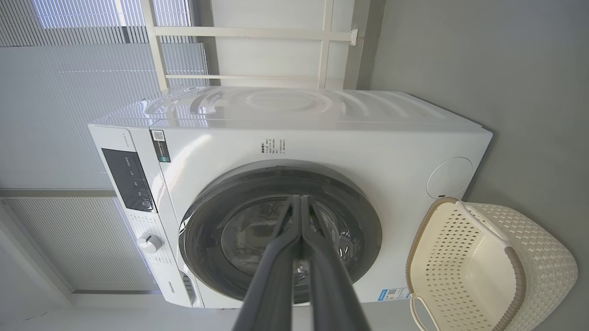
Question: Depth estimate for the point at 476,152, please. Round it. Don't use digits.
Answer: Forty-five centimetres.

Question: Going by depth from the camera, is the point at 128,248 the nearer one relative to the point at 505,126?
Answer: No.

Question: How far does the point at 412,73 lie from the point of view of this shot? Round it. Don't use digits.
Answer: Seventy-two centimetres.

Question: What is the direct line distance between the point at 128,239 and the point at 128,248? Round it. Don't use digits.
Answer: Nine centimetres.

Question: Which is closer: the point at 351,136, the point at 128,239?
Answer: The point at 351,136.

Question: Please tell me the depth of the point at 418,261 as seen from the camera. Round it. Don't use digits.
Answer: Fifty-two centimetres.

Question: What distance is there between the point at 418,261 and the point at 476,152? Round it. Don't use digits.
Answer: Twenty-seven centimetres.

Question: How far is the point at 412,73 to the point at 351,136? Round it. Don't use digits.
Answer: Forty-eight centimetres.

